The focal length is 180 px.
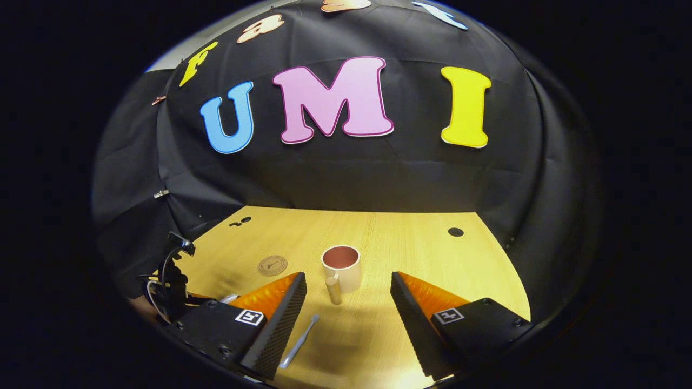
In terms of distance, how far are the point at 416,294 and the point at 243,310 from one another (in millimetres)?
114

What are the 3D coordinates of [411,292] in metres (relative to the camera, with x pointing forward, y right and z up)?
(0.103, 0.048, -0.077)

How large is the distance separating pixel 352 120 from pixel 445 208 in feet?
1.59

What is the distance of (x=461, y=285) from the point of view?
10.65 inches

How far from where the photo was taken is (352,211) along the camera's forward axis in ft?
2.25

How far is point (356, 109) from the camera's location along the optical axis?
435mm

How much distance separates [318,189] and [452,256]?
51.1cm

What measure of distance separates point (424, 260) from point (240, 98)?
2.719ft

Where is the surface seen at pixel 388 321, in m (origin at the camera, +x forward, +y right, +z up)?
(0.234, 0.078, -0.254)

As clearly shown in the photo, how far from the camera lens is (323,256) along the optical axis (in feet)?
1.04

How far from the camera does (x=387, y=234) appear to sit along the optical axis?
518mm

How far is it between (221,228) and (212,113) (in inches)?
22.94

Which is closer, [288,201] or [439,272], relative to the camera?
[439,272]

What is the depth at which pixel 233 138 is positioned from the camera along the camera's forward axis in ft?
1.75

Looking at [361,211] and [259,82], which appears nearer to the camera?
[259,82]

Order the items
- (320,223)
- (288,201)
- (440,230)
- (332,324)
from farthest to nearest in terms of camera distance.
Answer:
(288,201), (320,223), (440,230), (332,324)

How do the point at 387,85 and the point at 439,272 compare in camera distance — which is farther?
the point at 387,85

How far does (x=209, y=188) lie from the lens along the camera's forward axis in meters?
0.73

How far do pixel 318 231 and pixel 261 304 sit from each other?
1.642 feet

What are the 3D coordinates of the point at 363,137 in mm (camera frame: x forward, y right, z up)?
(484, 52, 208)

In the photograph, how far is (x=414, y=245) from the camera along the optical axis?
44.5cm

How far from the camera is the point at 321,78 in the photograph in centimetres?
38.9

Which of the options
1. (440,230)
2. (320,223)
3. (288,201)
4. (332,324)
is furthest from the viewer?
(288,201)
